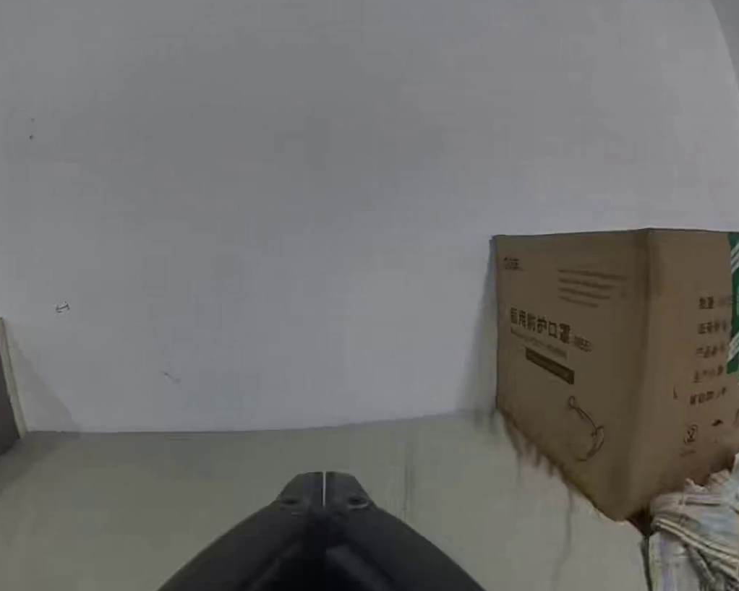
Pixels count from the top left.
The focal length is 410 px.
(1) Depth reading at the surface at column 327, row 292? Answer in a sentence.
Solution: I'd say 1.068 meters.
(2) From this vantage point, how far off is the surface at column 175, row 302? Answer in a sentence.
Solution: I'd estimate 1.020 meters.
(3) Let me know the depth of the surface at column 43, row 183. Tell me briefly.
Solution: Approximately 0.929 meters.
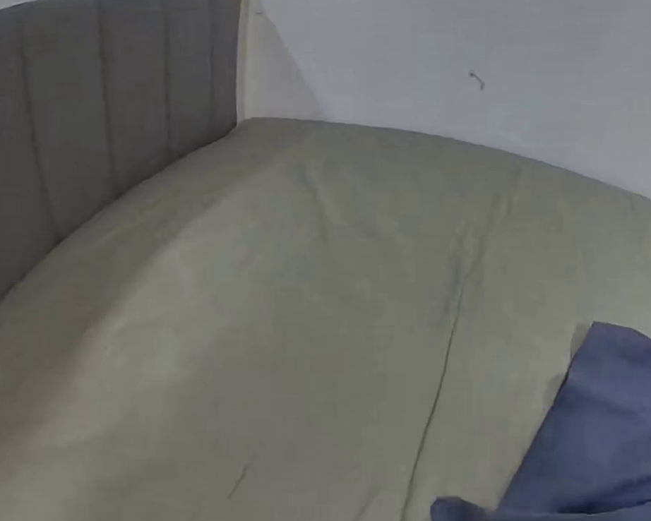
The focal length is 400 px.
(4) Depth reading at the surface at column 212, row 294? Answer in a sentence.
Solution: I'd say 0.413 meters.
(5) From this vantage point, how far off is the surface at column 574, row 243? Answer in a sentence.
Solution: I'd estimate 0.536 meters.
(6) Let me know the depth of the surface at column 349, row 284. Tell me briefly.
Solution: Approximately 0.421 meters.
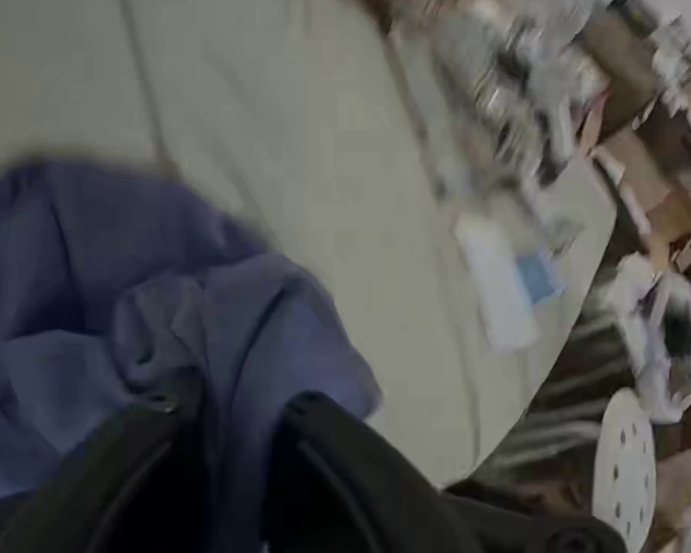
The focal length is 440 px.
(7) Depth reading at the surface at column 297, row 82? Answer in a sentence.
Solution: I'd say 0.421 meters.
(8) From this vantage point, how far off is the surface at column 582, row 273? Answer in a sentence.
Solution: I'd estimate 0.640 meters.
(9) Let me know the depth of the surface at column 431, row 398. Tell me briefly.
Solution: Approximately 0.372 meters.
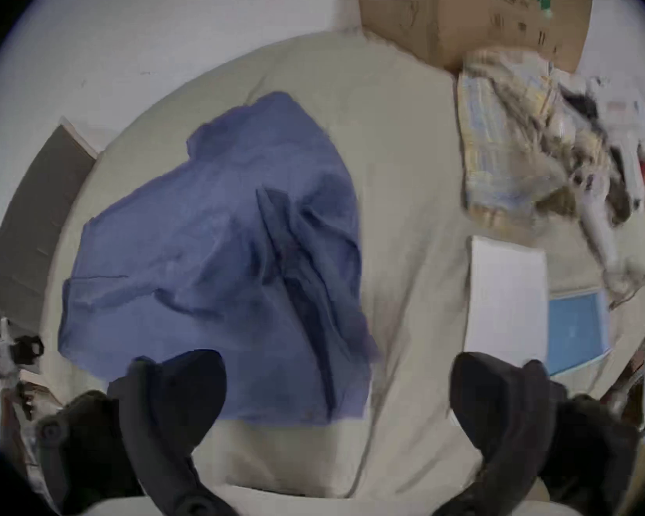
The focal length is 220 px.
(10) Depth reading at the surface at column 422, row 328? Answer in a sentence.
Solution: I'd say 0.150 meters.
(11) From this vantage point, how far off is the surface at column 488, row 177? Answer in a sentence.
Solution: I'd estimate 0.177 meters.
(12) Let me know the depth of the surface at column 402, row 407. Tell me briefly.
Solution: Approximately 0.131 meters.
